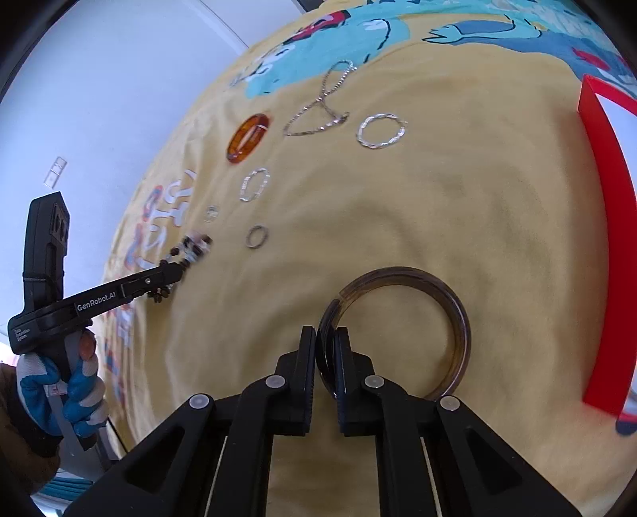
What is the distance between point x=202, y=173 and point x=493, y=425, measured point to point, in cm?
around 38.8 cm
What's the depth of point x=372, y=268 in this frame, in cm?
around 13.4 cm
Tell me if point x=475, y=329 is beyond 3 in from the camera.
yep
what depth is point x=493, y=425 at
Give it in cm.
around 7.5 cm
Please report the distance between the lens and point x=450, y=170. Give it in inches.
around 4.9 in
